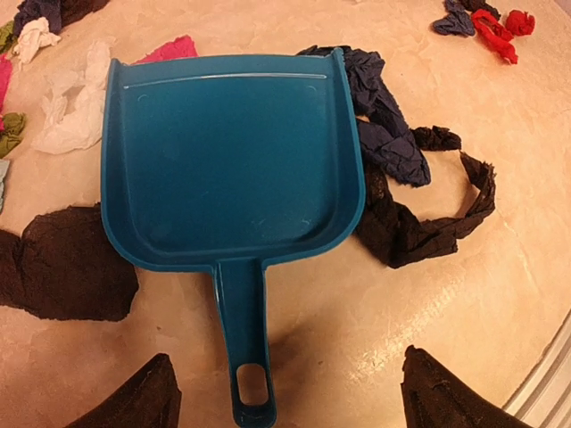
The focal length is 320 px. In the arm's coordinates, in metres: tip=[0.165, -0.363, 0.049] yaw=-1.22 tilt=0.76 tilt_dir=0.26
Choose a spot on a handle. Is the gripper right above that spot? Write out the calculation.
Handle: pixel (238, 278)
Going straight down, the gripper lands at: (282, 353)
Error right in the image: about -0.018 m
Error up in the image: about 0.033 m
Image right, in the arm's axes = (cos(yaw), sin(yaw)) = (cos(-1.22), sin(-1.22)) = (0.344, -0.939)
Image up, in the arm's axes = (-sin(yaw), cos(yaw)) = (0.939, 0.344)
Move = error right * image right + error up * image up = -0.018 * (0.344, -0.939) + 0.033 * (0.939, 0.344) = (0.025, 0.028) m
New position = tip + move = (0.165, -0.363) + (0.025, 0.028) = (0.190, -0.335) m
Distance to move = sqrt(0.025^2 + 0.028^2) = 0.038 m
Lined up (within 0.02 m)? 0.038 >= 0.02, so no
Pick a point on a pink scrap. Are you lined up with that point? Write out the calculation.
Pink scrap: pixel (177, 49)
Going straight down, the gripper lands at: (282, 353)
Error right in the image: about -0.061 m
Error up in the image: about 0.166 m
Image right, in the arm's axes = (cos(yaw), sin(yaw)) = (cos(-1.22), sin(-1.22)) = (0.344, -0.939)
Image up, in the arm's axes = (-sin(yaw), cos(yaw)) = (0.939, 0.344)
Move = error right * image right + error up * image up = -0.061 * (0.344, -0.939) + 0.166 * (0.939, 0.344) = (0.135, 0.114) m
New position = tip + move = (0.165, -0.363) + (0.135, 0.114) = (0.300, -0.249) m
Distance to move = sqrt(0.135^2 + 0.114^2) = 0.177 m
Lined up (within 0.02 m)? 0.177 >= 0.02, so no
